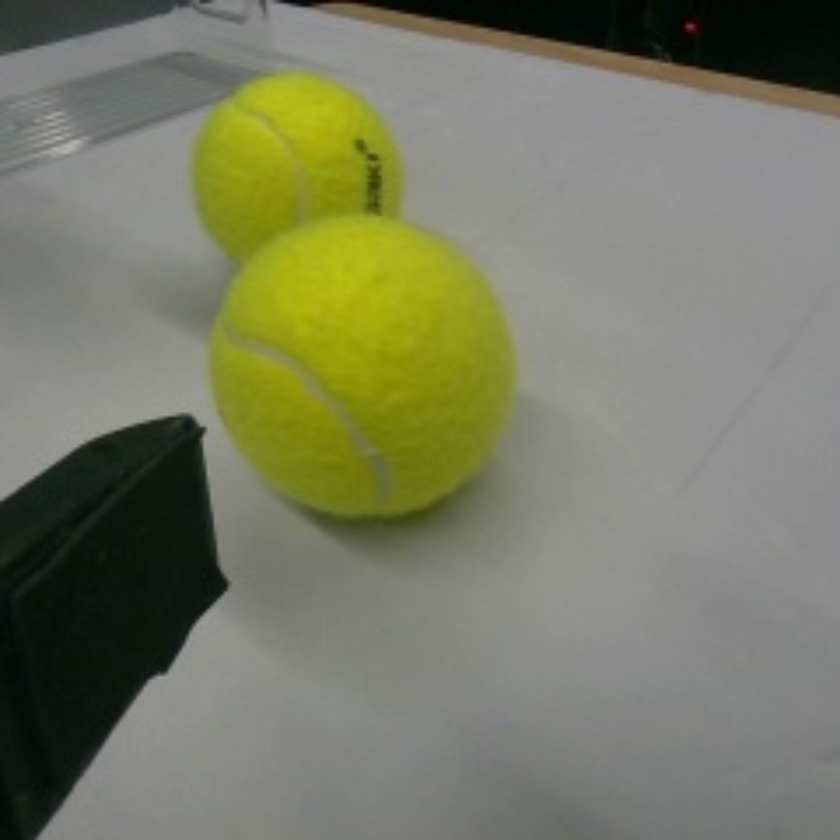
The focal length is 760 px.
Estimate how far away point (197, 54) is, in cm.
44.8
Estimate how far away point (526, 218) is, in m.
0.298
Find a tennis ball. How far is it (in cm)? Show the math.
Pixel: (365, 362)
Opposite edges: (211, 367), (512, 367)
Apparent size = 512 - 211 = 301 px
Real size ≈ 6.1 cm
Depth = focal length · real size / apparent size = 760 · 6.1 / 301 = 15.4 cm
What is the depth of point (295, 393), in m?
0.142
